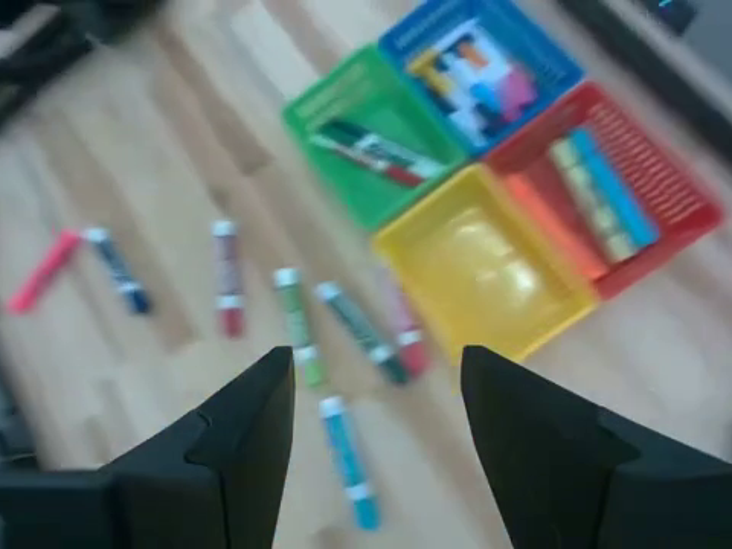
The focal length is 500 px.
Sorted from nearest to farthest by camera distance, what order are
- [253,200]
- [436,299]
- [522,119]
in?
[522,119] → [436,299] → [253,200]

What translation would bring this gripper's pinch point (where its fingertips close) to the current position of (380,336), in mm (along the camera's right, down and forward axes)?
(10, 39, 361)

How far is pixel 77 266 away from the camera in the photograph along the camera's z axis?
554 millimetres

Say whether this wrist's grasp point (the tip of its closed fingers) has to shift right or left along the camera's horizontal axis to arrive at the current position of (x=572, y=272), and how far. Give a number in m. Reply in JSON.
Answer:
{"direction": "right", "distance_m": 0.157}

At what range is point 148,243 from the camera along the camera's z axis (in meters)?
0.540

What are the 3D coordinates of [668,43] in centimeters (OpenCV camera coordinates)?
(28.5, -21.9, 48.7)

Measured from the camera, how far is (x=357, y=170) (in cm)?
50.7

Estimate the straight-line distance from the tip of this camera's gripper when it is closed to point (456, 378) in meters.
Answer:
0.360

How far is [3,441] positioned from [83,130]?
37.4 centimetres

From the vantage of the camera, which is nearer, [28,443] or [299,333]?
[299,333]

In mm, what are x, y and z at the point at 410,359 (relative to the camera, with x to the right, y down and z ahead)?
(40, 78, 458)

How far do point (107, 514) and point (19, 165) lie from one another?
28.50 inches

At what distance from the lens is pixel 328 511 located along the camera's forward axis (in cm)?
45.1

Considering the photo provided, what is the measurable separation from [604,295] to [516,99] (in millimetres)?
196

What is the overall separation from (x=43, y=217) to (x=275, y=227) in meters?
0.307

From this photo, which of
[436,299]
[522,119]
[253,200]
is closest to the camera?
[522,119]

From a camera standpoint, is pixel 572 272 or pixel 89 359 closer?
pixel 572 272

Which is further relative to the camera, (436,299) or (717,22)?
(717,22)

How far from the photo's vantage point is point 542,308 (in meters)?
0.446

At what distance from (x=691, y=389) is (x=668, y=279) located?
91mm

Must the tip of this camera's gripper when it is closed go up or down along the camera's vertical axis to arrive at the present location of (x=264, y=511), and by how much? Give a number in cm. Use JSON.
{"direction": "down", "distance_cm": 1.8}

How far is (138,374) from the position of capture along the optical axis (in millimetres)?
515

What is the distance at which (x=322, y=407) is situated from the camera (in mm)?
466

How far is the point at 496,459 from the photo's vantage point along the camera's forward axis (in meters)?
0.091

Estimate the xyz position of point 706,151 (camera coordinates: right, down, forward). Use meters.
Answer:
(0.291, -0.105, 0.443)

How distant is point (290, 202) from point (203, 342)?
0.566 feet

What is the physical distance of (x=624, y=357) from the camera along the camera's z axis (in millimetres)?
430
